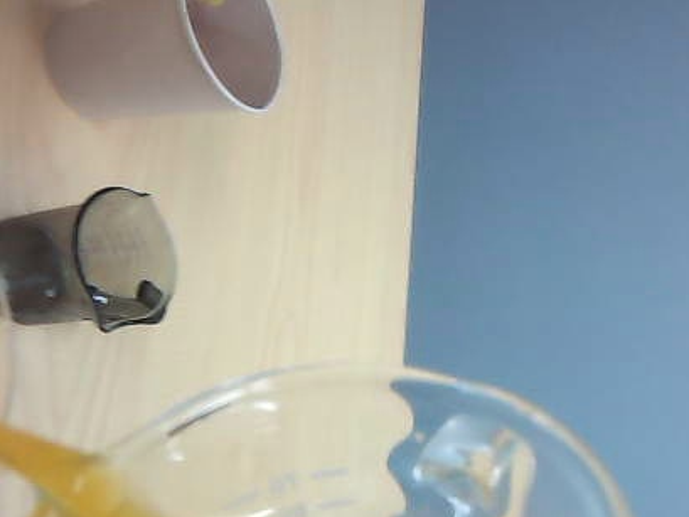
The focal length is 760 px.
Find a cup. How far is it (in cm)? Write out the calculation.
Location: (147, 47)
Endpoints: (45, 48), (278, 37)
Span in the image = √((278 - 45)² + (48 - 37)²) = 233 px
Physical span ≈ 11.0 cm
Depth = focal length × physical span / span in the image = 760 × 11.0 / 233 = 35.9 cm
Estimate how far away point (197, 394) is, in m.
0.457
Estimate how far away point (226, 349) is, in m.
0.488
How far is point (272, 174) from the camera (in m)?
0.544
